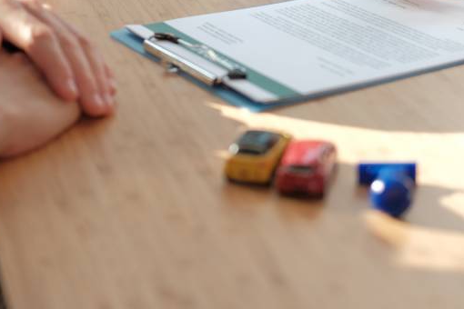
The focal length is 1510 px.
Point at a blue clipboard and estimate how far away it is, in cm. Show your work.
Position in the image: (214, 90)
Endpoints: (110, 34), (305, 99)
Span in the image = sqrt((305 - 110)**2 + (99 - 34)**2) = 206 px
Physical span ~ 16.5 cm
Depth = focal length * physical span / span in the image = 1510 * 16.5 / 206 = 120.9 cm
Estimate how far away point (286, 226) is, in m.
1.040
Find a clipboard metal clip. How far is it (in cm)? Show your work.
Position in the image: (188, 64)
Endpoints: (143, 41), (244, 78)
Span in the image = sqrt((244 - 143)**2 + (78 - 41)**2) = 108 px
Physical span ~ 8.9 cm
Depth = focal length * physical span / span in the image = 1510 * 8.9 / 108 = 124.4 cm
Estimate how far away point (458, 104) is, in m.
1.192
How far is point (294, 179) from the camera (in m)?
1.067
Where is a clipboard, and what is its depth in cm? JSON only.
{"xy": [331, 44], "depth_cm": 129.0}
